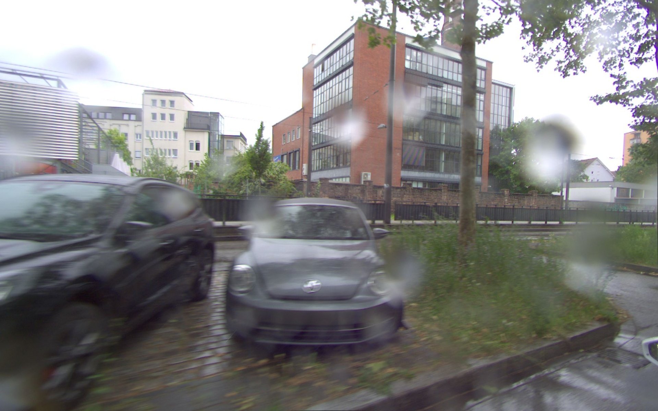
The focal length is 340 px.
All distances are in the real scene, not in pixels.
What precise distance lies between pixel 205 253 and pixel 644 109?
15091mm

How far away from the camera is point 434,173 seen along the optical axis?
3724 cm

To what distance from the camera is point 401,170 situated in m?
35.3

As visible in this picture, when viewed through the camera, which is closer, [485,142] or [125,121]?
[485,142]

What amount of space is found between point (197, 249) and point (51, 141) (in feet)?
69.4

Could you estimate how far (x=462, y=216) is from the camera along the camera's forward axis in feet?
21.0

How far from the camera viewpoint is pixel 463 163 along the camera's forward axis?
637cm

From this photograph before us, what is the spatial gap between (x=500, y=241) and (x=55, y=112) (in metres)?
24.3

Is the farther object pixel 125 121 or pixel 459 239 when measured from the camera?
pixel 125 121

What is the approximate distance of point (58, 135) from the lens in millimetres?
19884

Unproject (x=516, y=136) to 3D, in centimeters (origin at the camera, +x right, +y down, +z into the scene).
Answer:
(2405, -892, 4375)

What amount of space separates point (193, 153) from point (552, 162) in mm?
66738

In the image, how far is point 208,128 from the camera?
75.5m

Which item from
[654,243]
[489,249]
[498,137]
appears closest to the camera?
[489,249]

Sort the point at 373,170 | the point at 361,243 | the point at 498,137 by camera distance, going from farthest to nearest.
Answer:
the point at 498,137 → the point at 373,170 → the point at 361,243

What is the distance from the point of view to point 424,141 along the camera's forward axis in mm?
36471

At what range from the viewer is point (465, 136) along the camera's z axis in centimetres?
631

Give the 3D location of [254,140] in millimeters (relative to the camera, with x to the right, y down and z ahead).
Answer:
(-5228, -4403, 22956)

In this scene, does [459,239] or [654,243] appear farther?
[654,243]

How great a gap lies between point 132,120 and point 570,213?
79.5 meters

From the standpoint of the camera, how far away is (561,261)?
531 cm

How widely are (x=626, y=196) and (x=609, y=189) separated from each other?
207cm

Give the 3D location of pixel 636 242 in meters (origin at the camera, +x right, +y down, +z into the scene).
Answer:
(8.31, 0.90, 9.21)
